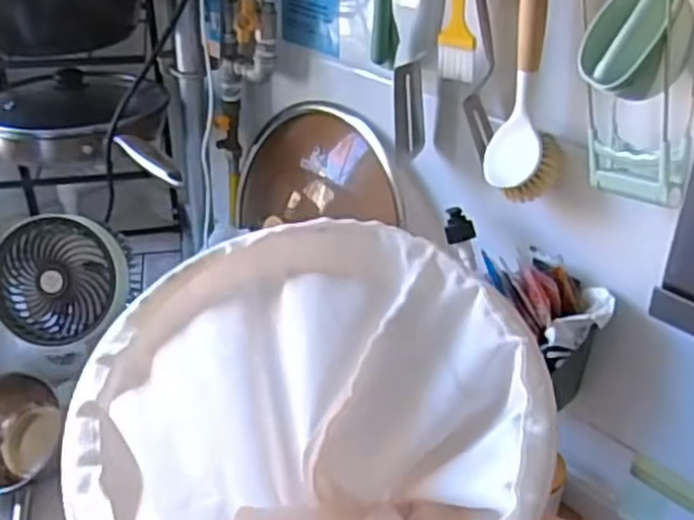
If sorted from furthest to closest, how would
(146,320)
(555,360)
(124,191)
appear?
(124,191), (555,360), (146,320)

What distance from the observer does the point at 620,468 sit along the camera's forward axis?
0.821 m

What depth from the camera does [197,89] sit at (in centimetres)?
104.2

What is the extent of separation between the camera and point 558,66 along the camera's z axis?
2.275 feet

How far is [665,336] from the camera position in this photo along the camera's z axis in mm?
737

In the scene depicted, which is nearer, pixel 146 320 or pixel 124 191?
pixel 146 320

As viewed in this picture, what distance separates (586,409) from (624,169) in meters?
0.296

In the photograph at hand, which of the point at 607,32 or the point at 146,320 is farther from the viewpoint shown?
the point at 607,32

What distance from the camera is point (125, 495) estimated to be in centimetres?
29.6

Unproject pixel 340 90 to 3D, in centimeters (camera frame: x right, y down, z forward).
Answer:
(-0.7, -20.8, 94.0)

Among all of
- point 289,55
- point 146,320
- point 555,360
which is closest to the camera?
point 146,320

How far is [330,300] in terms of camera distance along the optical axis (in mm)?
394

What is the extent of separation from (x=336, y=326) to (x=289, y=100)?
671 mm

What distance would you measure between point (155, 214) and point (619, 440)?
0.875m

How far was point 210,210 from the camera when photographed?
3.775ft

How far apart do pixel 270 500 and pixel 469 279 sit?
175 mm

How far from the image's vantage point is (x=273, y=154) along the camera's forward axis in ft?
3.550

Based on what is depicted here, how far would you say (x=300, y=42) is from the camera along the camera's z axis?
0.956 m

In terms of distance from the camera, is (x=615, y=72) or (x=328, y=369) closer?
(x=328, y=369)

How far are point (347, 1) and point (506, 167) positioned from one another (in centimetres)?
30.1

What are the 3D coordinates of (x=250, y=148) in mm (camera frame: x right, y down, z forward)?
(-136, -158, 1091)

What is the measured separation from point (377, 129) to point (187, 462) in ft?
1.961

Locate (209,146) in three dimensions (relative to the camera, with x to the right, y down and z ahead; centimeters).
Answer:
(-19.1, -15.9, 107.9)
